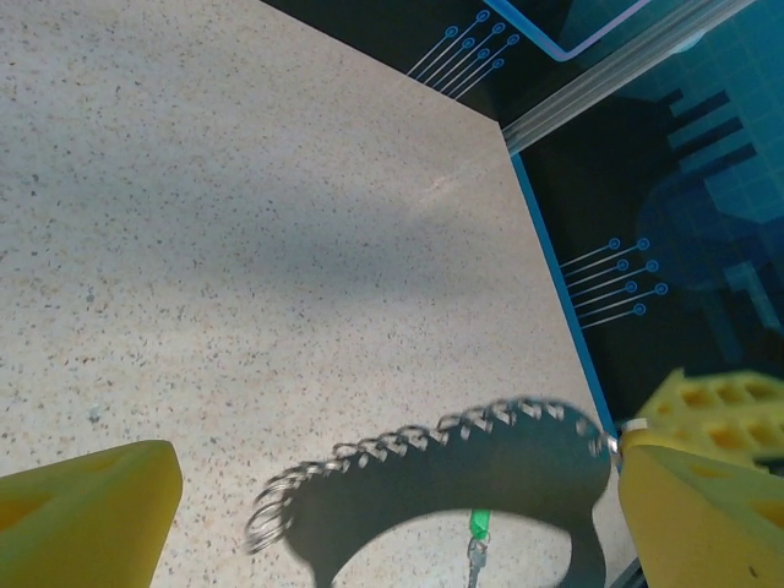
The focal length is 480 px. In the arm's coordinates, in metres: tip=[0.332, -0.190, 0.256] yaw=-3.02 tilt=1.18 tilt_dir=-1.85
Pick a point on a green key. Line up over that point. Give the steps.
Green key: at (478, 523)
Going straight down, the gripper lands at: (77, 533)
Offset right in the picture ≈ 0.328 m
Offset up in the picture ≈ 0.027 m
Picture right, in the arm's axes = (cos(yaw), sin(yaw)) = (cos(-3.02), sin(-3.02)) = (-0.993, -0.121)
Picture up, in the arm's axes = (-sin(yaw), cos(yaw)) = (0.121, -0.993)
Move = offset right × picture right + offset up × picture up = 0.328 × (-0.993, -0.121) + 0.027 × (0.121, -0.993) = (-0.322, -0.066) m
Goal = tip + move = (0.332, -0.190) + (-0.322, -0.066) = (0.010, -0.256) m
Distance to move = √((-0.322)² + (-0.066)²) = 0.329 m
Lined up already (within 0.02 m)? 0.329 ≥ 0.02, so no
